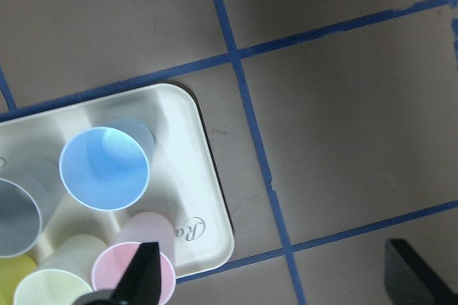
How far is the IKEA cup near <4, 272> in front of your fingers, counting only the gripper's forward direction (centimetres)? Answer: 20.0 centimetres
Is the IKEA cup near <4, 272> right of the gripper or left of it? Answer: left
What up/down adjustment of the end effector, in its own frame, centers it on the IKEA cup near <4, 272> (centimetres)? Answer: down 12.7 centimetres
